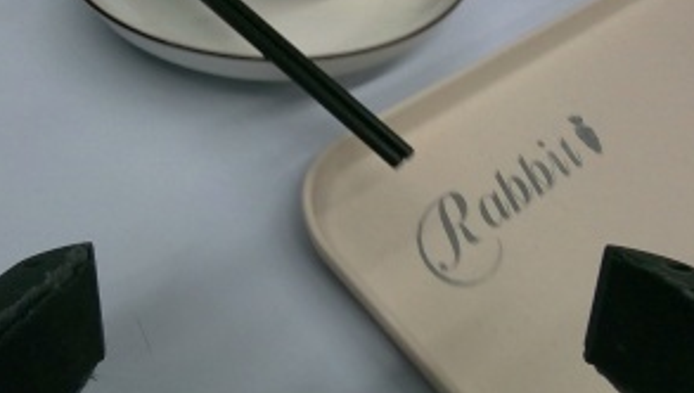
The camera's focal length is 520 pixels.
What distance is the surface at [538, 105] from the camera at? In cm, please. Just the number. 22.9
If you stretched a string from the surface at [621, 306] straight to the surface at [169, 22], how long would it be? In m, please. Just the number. 0.207
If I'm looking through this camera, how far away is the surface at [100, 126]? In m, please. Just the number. 0.195
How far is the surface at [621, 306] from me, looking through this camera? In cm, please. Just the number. 8.9
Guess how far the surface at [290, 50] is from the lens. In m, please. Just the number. 0.170
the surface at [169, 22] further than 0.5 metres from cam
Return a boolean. false
